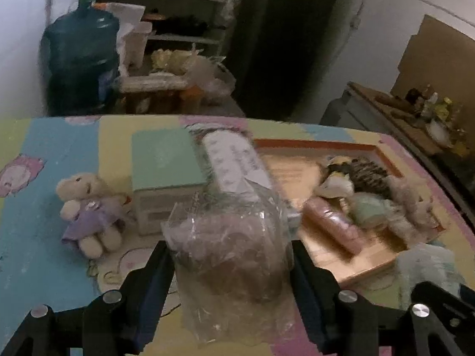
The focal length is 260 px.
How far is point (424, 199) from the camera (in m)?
0.431
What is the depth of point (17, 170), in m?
0.255
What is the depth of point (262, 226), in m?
0.100
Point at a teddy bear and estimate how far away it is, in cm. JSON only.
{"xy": [94, 212], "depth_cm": 21.6}
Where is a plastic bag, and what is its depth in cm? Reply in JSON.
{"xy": [230, 246], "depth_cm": 9.5}
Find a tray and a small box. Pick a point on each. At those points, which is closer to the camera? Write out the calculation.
Tray: pixel (291, 161), depth: about 39.3 cm
Small box: pixel (169, 174), depth: about 22.4 cm
Comparison: 22.4 < 39.3
Answer: small box
